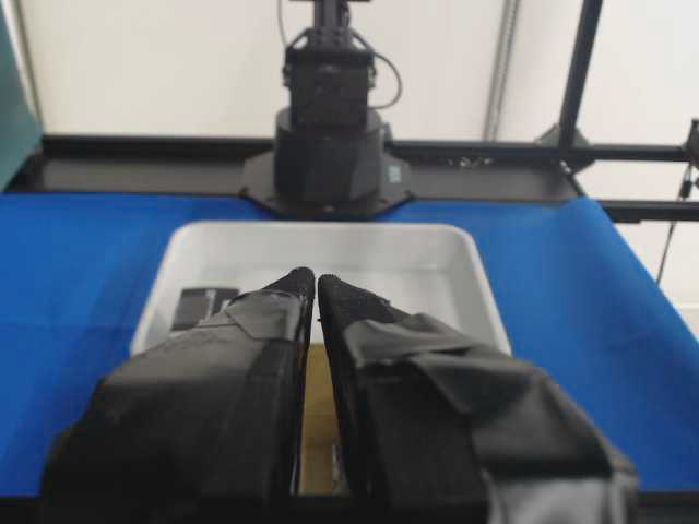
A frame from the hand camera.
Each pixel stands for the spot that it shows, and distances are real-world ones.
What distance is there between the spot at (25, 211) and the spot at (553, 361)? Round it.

0.58m

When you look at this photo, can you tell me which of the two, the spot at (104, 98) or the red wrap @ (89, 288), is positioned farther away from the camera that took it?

I can't tell, because I don't see any red wrap.

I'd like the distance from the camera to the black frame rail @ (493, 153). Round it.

0.94m

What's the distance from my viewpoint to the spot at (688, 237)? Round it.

1.51m

